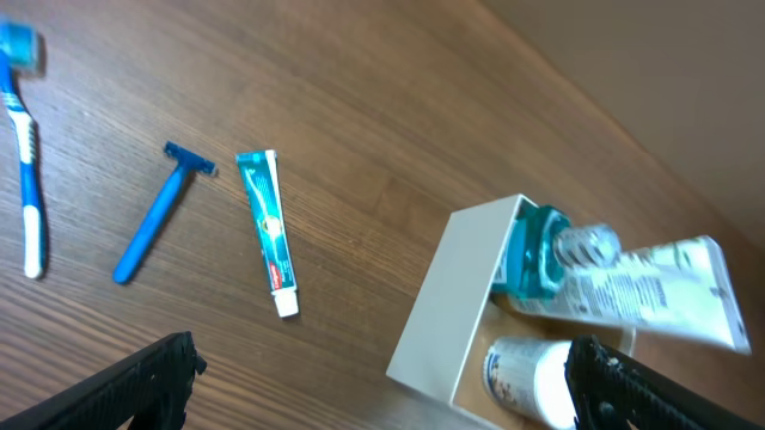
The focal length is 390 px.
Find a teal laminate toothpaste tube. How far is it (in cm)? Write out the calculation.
Position in the image: (256, 163)
Edge pixels: (255, 151), (281, 316)
Span in pixels = sqrt((281 - 255)^2 + (316 - 151)^2) = 167 px
Actual span: about 14.3 cm
Depth = focal length * actual span / span in pixels = 390 * 14.3 / 167 = 33.4 cm
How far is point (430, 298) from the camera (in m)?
0.369
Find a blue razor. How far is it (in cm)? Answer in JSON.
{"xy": [193, 163], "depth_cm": 31.1}
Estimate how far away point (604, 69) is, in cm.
52.0
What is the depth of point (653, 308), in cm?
29.9
